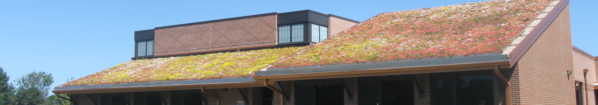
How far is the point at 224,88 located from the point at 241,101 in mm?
935

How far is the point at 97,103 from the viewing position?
25.0m

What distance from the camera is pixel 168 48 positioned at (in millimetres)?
29438

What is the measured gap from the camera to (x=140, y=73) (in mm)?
24016

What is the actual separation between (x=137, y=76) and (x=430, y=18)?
12.2 meters

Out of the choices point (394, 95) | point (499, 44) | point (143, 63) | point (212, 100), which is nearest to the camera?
point (499, 44)

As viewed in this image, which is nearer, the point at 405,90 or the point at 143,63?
the point at 405,90

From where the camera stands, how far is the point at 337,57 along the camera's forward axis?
16.8 m

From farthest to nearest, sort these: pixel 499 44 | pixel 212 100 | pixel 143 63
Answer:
1. pixel 143 63
2. pixel 212 100
3. pixel 499 44

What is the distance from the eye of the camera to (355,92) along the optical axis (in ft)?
56.4

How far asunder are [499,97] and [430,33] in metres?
3.88

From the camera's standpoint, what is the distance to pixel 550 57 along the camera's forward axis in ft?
54.0

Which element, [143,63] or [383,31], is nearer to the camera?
[383,31]

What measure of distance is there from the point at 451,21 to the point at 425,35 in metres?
1.73

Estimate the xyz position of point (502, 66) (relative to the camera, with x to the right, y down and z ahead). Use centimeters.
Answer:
(475, 34, 1298)

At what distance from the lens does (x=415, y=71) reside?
47.3 feet

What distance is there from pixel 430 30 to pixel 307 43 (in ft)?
26.3

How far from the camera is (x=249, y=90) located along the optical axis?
20500 mm

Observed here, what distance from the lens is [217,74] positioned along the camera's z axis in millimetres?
20156

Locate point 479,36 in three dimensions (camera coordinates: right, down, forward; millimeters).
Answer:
(5052, -438, 15539)

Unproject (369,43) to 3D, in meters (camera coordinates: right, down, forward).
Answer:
(2.29, -0.31, 17.98)

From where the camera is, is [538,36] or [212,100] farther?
[212,100]

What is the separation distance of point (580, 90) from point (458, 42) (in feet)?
25.5
